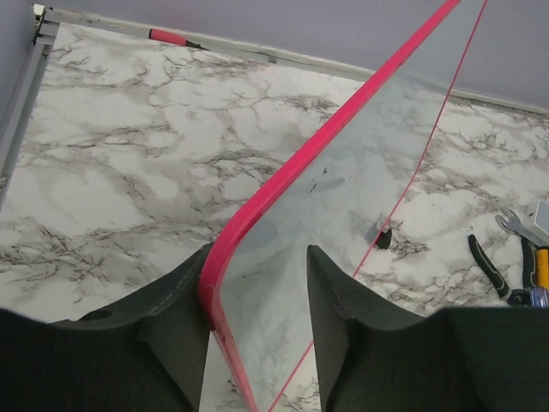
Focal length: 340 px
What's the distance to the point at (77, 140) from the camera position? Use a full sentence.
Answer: Measured from the camera, the point at (77, 140) is 16.4 inches away.
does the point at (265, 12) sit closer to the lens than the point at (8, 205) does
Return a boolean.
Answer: False
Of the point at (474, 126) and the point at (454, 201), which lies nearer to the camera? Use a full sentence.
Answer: Between the point at (474, 126) and the point at (454, 201), the lens is nearest to the point at (454, 201).
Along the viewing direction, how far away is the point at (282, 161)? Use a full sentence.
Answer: Measured from the camera, the point at (282, 161) is 19.4 inches away.
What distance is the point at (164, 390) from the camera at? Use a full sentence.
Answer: The point at (164, 390) lies at roughly 3.1 inches from the camera.
